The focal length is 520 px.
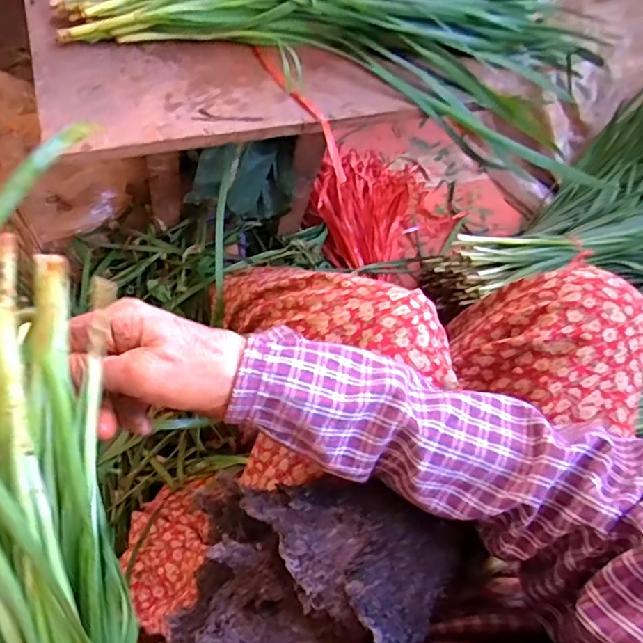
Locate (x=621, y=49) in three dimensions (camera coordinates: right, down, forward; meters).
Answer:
(0.519, -0.469, 1.099)

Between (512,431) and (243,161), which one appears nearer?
(512,431)

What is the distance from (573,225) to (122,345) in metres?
0.871

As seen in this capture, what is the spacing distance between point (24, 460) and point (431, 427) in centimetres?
19.4

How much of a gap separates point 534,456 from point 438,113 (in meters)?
0.384

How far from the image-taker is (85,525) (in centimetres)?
21.4

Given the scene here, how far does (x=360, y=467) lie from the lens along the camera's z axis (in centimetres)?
28.1

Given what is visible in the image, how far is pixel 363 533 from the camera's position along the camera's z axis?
31.9 centimetres

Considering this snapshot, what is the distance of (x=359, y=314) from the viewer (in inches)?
15.26

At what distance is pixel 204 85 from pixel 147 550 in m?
0.460

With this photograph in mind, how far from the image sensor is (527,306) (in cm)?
46.7

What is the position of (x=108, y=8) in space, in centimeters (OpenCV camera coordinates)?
(-19.2, -26.9, 47.8)

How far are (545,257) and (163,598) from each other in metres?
0.657

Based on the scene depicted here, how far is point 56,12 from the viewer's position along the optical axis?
47.9 centimetres

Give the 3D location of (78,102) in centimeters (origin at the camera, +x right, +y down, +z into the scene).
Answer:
(-21.7, -18.8, 46.1)

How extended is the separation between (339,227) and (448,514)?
0.634 metres

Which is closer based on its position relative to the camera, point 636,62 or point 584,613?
point 584,613

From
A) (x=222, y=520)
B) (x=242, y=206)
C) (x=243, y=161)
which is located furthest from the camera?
(x=242, y=206)

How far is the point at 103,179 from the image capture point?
803mm

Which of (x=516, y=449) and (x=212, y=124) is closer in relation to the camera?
(x=516, y=449)

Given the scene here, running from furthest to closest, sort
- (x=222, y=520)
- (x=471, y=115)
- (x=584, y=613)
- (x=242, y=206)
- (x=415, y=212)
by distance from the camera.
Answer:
(x=415, y=212) → (x=242, y=206) → (x=471, y=115) → (x=222, y=520) → (x=584, y=613)

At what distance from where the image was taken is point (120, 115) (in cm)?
46.4

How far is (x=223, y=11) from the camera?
49.7 cm
